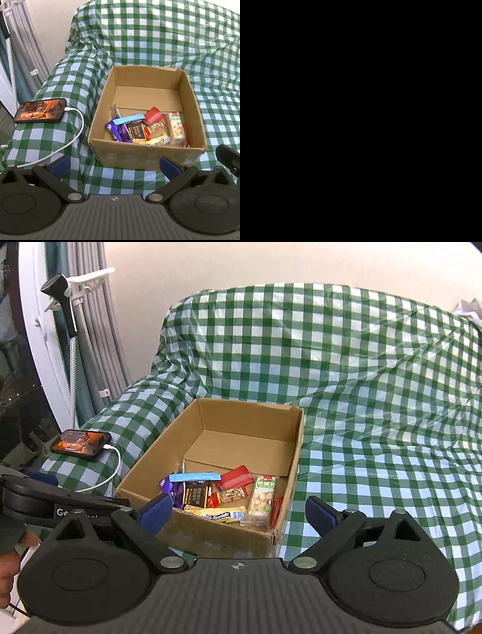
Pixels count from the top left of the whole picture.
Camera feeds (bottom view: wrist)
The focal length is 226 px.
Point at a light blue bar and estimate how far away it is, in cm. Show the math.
Position in the image: (196, 476)
Opposite edges: (169, 478), (220, 476)
Apparent size = √((220 − 169)² + (478 − 476)²) = 51 px
Physical size ≈ 11.2 cm
Distance from the camera = focal length × physical size ÷ apparent size = 226 × 11.2 ÷ 51 = 49.6 cm
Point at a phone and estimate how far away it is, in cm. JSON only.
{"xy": [80, 444], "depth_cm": 39.6}
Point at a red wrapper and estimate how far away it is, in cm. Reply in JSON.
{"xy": [236, 479], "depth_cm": 48.5}
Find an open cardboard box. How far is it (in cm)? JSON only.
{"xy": [211, 531], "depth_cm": 30.9}
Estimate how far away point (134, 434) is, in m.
0.490
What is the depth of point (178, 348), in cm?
71.6
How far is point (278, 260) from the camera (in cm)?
58.0
